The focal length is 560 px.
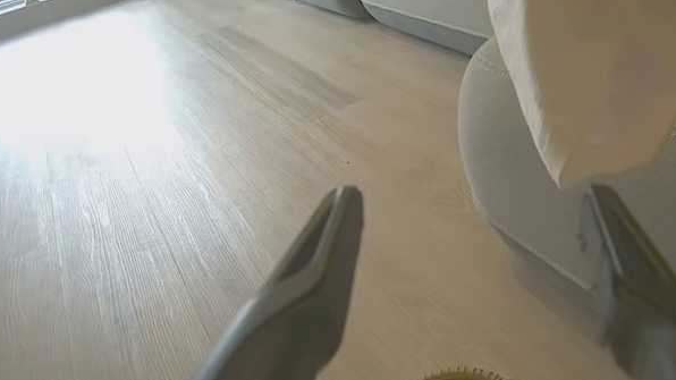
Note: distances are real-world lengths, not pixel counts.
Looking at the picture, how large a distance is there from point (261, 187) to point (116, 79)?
117.2cm

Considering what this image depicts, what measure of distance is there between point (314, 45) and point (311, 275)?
187.9cm

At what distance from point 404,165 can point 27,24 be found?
2.943 m

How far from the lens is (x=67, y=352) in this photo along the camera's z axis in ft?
3.275

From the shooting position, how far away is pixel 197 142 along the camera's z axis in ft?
4.965

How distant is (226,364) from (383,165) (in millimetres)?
1087

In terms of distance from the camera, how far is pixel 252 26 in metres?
2.282

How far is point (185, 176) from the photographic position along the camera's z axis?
1.380 metres

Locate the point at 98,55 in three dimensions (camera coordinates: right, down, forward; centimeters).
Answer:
(-95.6, -56.0, 253.8)

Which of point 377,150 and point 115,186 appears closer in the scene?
point 377,150

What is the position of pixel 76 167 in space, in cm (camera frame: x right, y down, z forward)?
(-64.0, -6.4, 160.8)

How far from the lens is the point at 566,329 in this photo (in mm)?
682

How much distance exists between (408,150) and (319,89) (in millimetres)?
500

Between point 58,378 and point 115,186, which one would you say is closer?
point 58,378

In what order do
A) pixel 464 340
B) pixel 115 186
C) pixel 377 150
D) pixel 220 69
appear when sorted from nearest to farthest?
1. pixel 464 340
2. pixel 377 150
3. pixel 115 186
4. pixel 220 69

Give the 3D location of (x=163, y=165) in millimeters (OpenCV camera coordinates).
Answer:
(-399, -64, 1466)

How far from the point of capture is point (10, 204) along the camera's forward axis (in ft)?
4.995

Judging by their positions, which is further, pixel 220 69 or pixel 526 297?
pixel 220 69

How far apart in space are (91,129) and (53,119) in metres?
0.237

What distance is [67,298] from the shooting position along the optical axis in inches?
44.10

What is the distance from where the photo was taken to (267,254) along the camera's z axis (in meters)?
1.032

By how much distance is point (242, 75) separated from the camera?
1854 mm

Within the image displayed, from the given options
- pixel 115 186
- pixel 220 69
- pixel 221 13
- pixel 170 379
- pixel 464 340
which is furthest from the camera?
pixel 221 13
